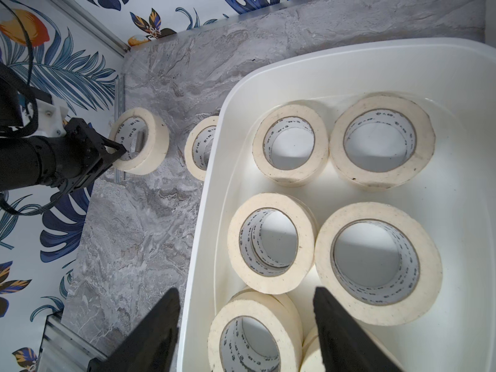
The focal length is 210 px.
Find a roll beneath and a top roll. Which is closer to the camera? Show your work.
Roll beneath: pixel (391, 304), depth ≈ 20.8 cm
Top roll: pixel (374, 109), depth ≈ 28.4 cm
Compare the depths: 20.8 < 28.4
Closer: roll beneath
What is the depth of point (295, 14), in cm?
41.3
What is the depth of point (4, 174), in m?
0.238
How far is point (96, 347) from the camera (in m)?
0.450
